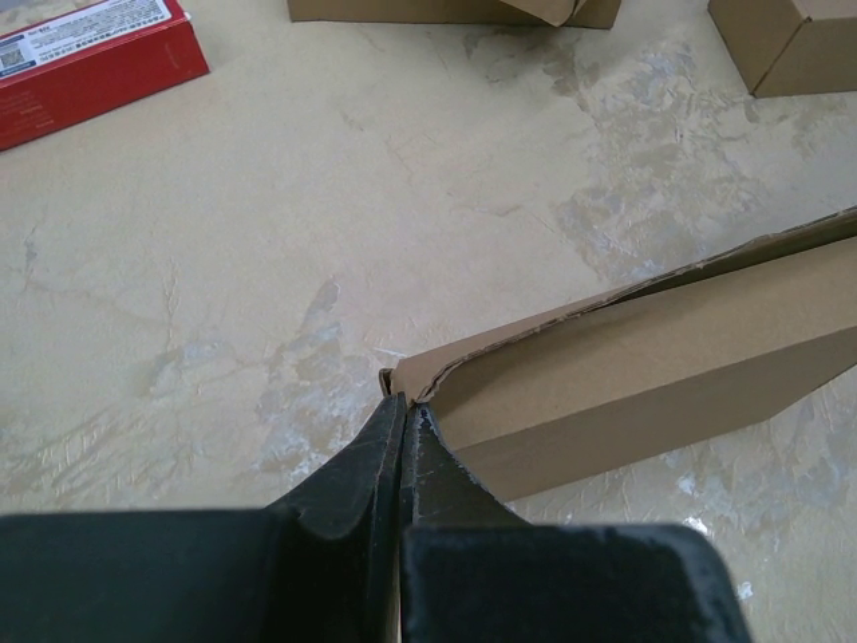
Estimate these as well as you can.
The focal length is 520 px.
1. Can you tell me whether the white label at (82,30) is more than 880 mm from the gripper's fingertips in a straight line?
no
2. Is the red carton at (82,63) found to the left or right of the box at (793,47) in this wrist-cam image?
left
